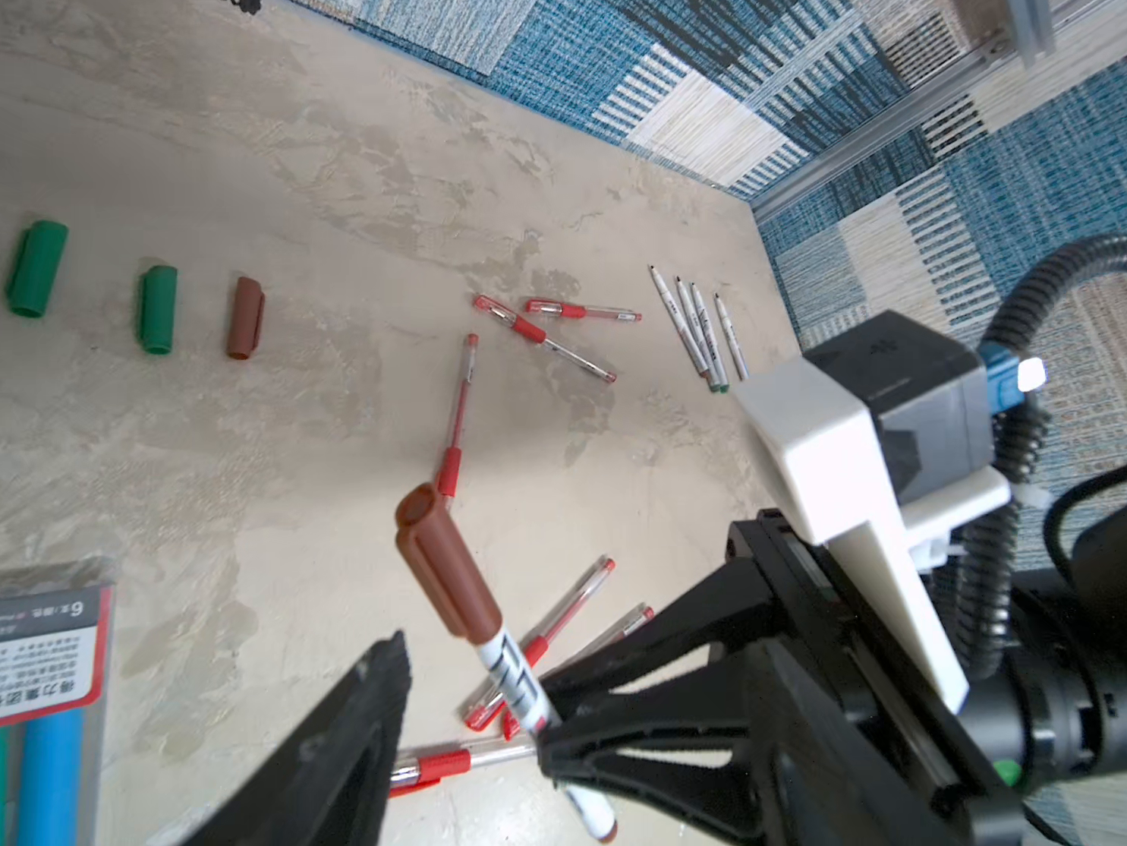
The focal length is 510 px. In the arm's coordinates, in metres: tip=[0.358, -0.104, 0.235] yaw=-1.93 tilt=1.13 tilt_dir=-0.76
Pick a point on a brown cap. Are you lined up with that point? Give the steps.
Brown cap: pixel (445, 563)
Going straight down, the gripper lands at: (287, 682)
Gap right in the picture ≈ -0.015 m (as if seen from straight overhead; perspective puts the point's pixel right of the landing spot)
Gap up in the picture ≈ 0.021 m
Picture right, in the arm's axes = (cos(yaw), sin(yaw)) = (cos(-1.93), sin(-1.93)) = (-0.352, -0.936)
Picture up, in the arm's axes = (-sin(yaw), cos(yaw)) = (0.936, -0.352)
Move = gap right × picture right + gap up × picture up = -0.015 × (-0.352, -0.936) + 0.021 × (0.936, -0.352) = (0.025, 0.007) m
Goal = tip + move = (0.358, -0.104) + (0.025, 0.007) = (0.383, -0.097) m
Length of the move = √(0.025² + 0.007²) = 0.026 m
Lined up (within 0.02 m)? 0.026 ≥ 0.02, so no
